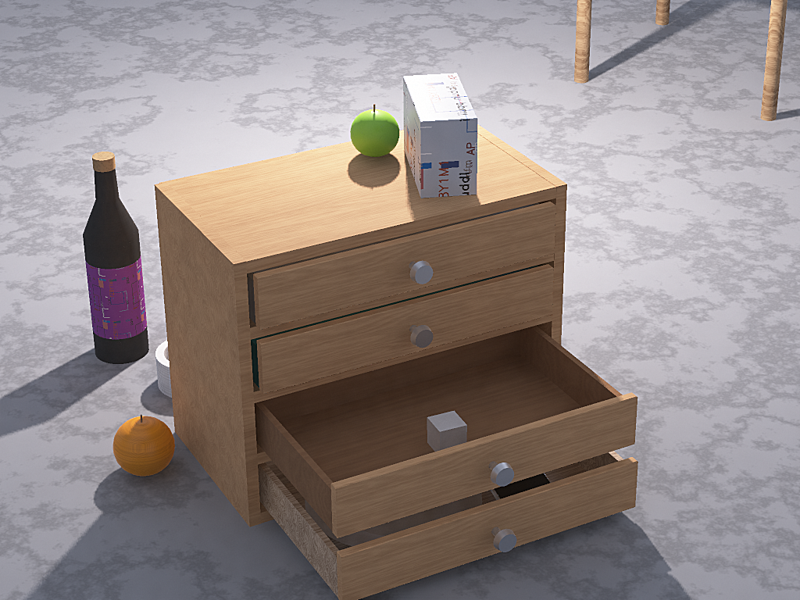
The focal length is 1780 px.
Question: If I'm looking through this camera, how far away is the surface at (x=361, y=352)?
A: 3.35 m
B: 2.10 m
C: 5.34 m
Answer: B

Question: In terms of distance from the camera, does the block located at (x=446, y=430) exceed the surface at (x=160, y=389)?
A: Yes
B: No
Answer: B

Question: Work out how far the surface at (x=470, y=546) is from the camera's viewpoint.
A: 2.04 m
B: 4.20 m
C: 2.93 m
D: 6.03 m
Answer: A

